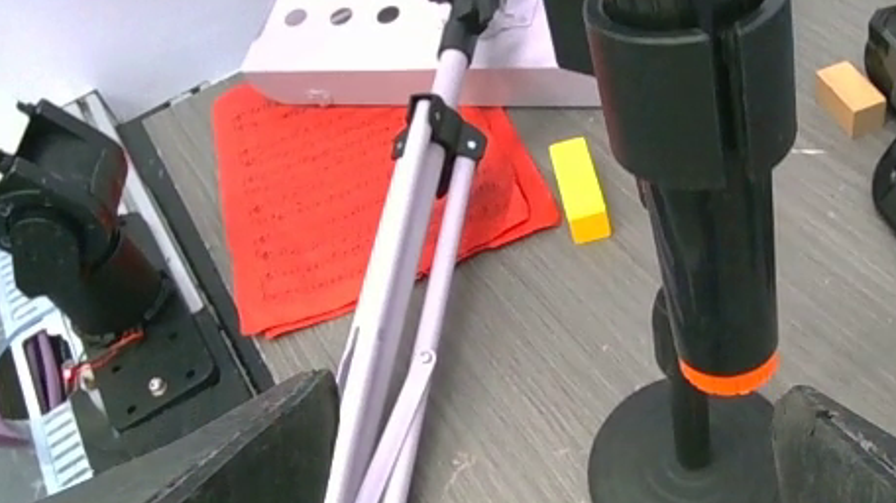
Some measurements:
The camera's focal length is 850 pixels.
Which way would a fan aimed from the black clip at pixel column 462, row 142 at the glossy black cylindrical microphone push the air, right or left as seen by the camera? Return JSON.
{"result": "right"}

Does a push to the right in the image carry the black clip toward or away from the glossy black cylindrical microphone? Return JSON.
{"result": "toward"}

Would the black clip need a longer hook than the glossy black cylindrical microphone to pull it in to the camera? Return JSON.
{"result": "yes"}

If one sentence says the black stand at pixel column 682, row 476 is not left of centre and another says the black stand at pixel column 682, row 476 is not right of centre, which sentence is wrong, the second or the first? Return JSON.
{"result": "the second"}

